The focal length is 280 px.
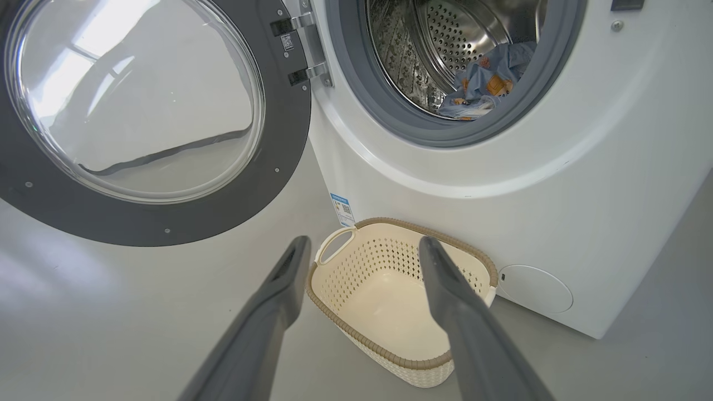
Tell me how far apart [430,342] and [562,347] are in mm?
183

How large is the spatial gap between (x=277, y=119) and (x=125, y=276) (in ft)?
2.19

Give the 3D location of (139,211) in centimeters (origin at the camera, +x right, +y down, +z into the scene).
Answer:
(-31.0, 1.6, 37.3)

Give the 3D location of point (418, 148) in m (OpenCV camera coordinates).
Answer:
(0.090, -0.078, 0.412)

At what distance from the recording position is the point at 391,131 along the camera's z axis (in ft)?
1.40

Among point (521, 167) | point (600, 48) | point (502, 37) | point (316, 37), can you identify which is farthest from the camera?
point (502, 37)

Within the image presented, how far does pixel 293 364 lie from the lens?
0.43 metres

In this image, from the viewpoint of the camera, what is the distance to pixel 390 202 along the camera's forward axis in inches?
19.68

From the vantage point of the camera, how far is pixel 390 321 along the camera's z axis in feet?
1.56

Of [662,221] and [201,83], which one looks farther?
[201,83]

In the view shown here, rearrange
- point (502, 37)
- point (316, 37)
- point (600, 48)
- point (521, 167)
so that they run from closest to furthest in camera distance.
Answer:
point (600, 48) → point (521, 167) → point (316, 37) → point (502, 37)

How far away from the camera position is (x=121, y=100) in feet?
1.04

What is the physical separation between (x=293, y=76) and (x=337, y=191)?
0.879 feet

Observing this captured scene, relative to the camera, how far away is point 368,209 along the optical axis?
22.19 inches

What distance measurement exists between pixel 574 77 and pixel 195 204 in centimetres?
48.8

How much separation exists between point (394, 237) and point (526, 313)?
0.793ft

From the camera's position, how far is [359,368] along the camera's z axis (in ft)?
1.35

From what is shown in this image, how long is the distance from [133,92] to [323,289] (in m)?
0.40

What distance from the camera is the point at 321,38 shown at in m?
0.40

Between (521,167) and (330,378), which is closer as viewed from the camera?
(521,167)

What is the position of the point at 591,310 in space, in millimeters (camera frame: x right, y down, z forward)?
(295, 140, 337)

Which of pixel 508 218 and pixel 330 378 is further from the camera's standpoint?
pixel 330 378

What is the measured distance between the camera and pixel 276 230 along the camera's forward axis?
2.460 ft
